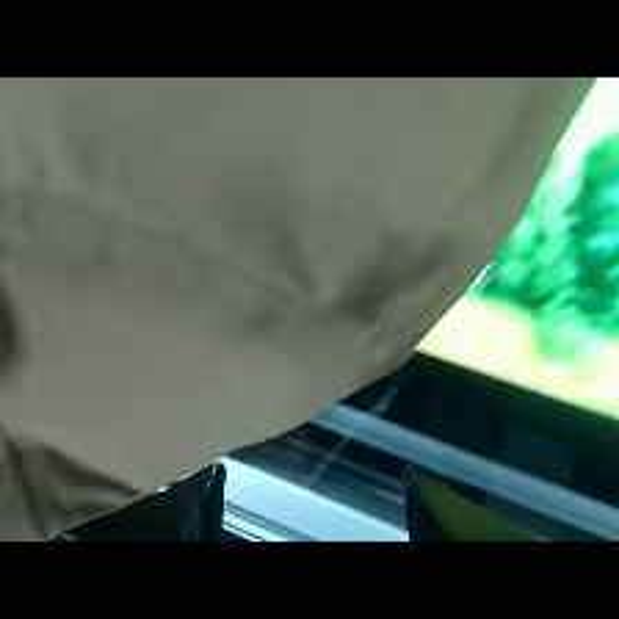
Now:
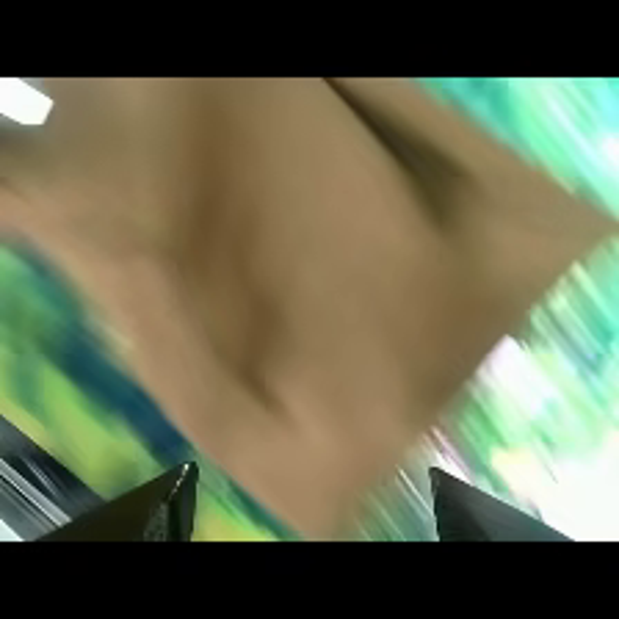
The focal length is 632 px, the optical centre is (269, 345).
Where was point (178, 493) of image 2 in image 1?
on the gripper
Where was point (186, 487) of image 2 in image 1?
on the gripper
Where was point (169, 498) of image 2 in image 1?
on the gripper
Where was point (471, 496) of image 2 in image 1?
on the gripper
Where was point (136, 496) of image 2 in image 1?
on the gripper
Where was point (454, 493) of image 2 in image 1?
on the gripper
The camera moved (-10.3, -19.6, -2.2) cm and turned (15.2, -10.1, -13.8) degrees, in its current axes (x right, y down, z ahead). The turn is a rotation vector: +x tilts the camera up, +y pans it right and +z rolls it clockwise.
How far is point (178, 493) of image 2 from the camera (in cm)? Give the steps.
Match in image 1: it moves with the camera, so can't triangulate
Estimated depth: about 17.4 cm
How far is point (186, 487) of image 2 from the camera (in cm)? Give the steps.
Match in image 1: it moves with the camera, so can't triangulate
Estimated depth: about 18.3 cm
